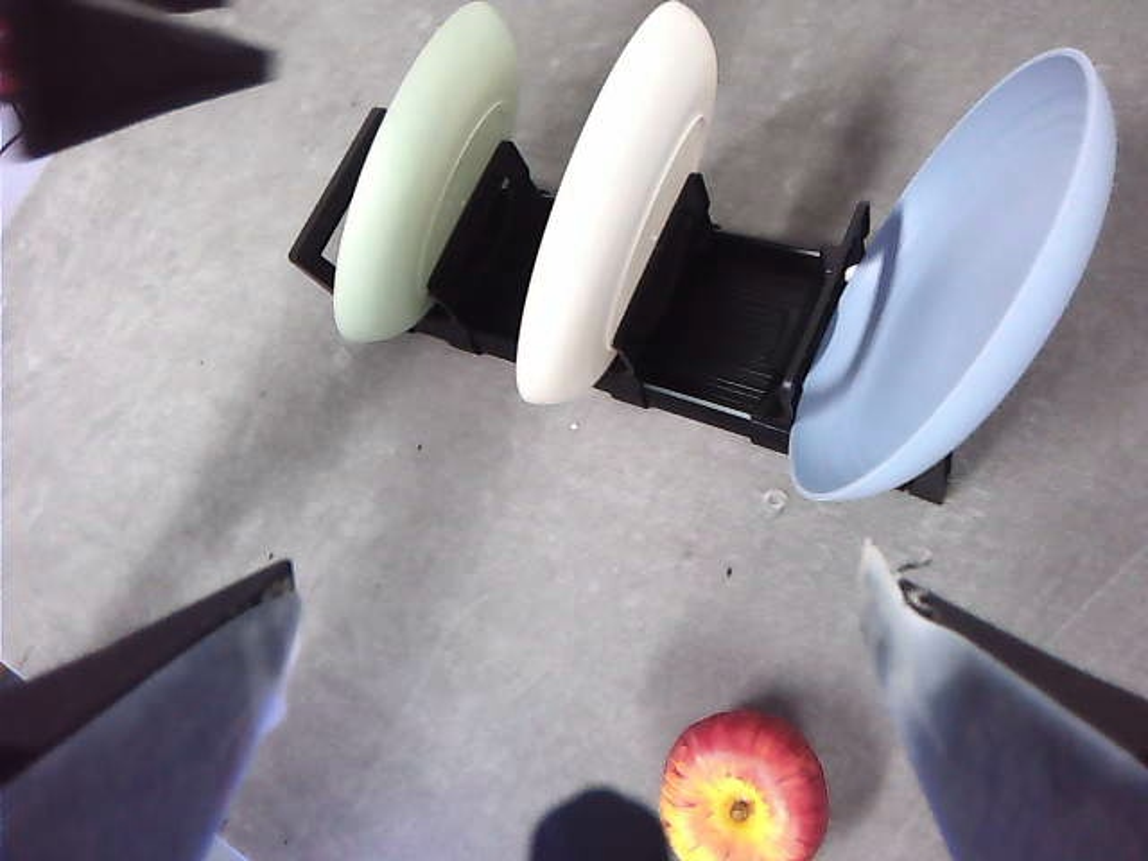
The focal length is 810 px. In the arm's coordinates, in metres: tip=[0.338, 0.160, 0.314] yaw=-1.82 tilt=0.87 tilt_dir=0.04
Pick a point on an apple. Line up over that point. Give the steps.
Apple: at (743, 790)
Where the gripper would land: (764, 730)
Offset right in the picture ≈ -0.011 m
Offset up in the picture ≈ -0.022 m
Picture right, in the arm's axes = (cos(yaw), sin(yaw)) = (cos(-1.82), sin(-1.82)) = (-0.247, -0.969)
Picture up, in the arm's axes = (-sin(yaw), cos(yaw)) = (0.969, -0.247)
Move = offset right · picture right + offset up · picture up = -0.011 · (-0.247, -0.969) + (-0.022) · (0.969, -0.247) = (-0.019, 0.016) m
New position = tip + move = (0.338, 0.160) + (-0.019, 0.016) = (0.319, 0.176) m
Length of the move = √((-0.019)² + 0.016²) = 0.025 m
Lined up before the move (within 0.02 m)? 0.025 ≥ 0.02, so no
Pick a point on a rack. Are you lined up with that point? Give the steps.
Rack: at (729, 323)
Where the gripper would land: (764, 730)
Offset right in the picture ≈ -0.006 m
Offset up in the picture ≈ 0.222 m
Picture right, in the arm's axes = (cos(yaw), sin(yaw)) = (cos(-1.82), sin(-1.82)) = (-0.247, -0.969)
Picture up, in the arm's axes = (-sin(yaw), cos(yaw)) = (0.969, -0.247)
Move = offset right · picture right + offset up · picture up = -0.006 · (-0.247, -0.969) + 0.222 · (0.969, -0.247) = (0.217, -0.049) m
New position = tip + move = (0.338, 0.160) + (0.217, -0.049) = (0.555, 0.111) m
Length of the move = √(0.217² + (-0.049)²) = 0.222 m
Lined up (within 0.02 m)? 0.222 ≥ 0.02, so no
